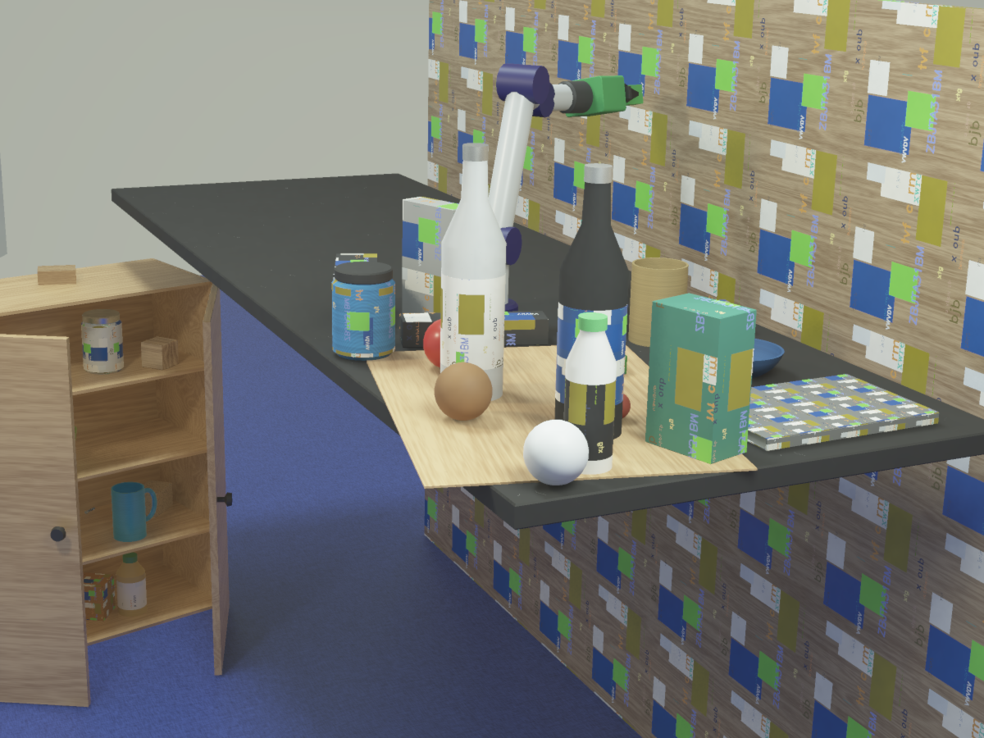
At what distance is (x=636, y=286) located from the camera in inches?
82.28

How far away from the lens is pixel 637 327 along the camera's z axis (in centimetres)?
210.1

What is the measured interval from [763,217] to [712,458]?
0.77 meters

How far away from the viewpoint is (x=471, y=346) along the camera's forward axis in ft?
5.96

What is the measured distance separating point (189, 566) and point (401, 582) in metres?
0.47

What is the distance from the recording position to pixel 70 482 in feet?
9.08

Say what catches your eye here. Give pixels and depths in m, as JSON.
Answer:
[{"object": "bottle", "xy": [592, 390], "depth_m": 1.583}, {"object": "ball", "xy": [555, 453], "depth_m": 1.539}]

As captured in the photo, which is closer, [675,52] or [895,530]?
[895,530]

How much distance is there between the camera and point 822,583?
2.28m

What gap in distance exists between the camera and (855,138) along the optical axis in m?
2.10

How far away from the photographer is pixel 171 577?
3449mm

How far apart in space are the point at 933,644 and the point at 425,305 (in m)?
0.83

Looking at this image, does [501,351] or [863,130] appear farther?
[863,130]

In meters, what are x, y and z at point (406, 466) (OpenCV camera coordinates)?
(-0.232, 0.264, 4.191)

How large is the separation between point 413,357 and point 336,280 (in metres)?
0.14

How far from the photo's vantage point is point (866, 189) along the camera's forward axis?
2.09 meters

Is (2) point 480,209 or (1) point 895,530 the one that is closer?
(2) point 480,209

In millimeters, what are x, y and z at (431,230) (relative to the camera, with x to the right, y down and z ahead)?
(-83, -191, 2135)
